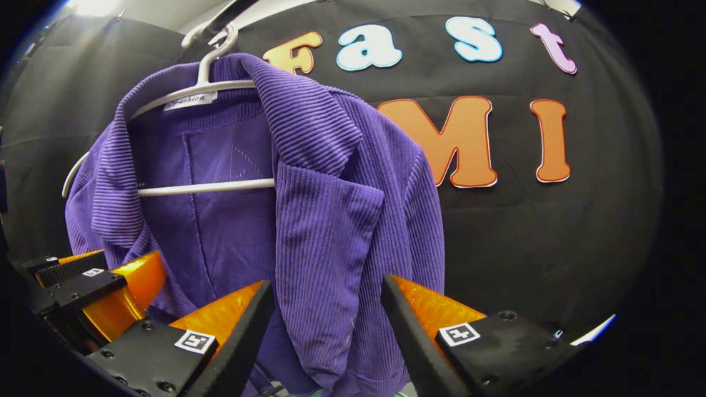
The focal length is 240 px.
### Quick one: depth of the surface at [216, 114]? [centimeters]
About 17.9 cm

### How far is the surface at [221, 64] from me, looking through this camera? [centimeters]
About 16.0 cm

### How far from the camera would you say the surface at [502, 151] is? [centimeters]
About 60.7 cm

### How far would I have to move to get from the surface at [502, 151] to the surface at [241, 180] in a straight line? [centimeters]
About 73.9 cm

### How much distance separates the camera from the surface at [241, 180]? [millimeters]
About 186 mm

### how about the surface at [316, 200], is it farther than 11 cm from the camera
Yes

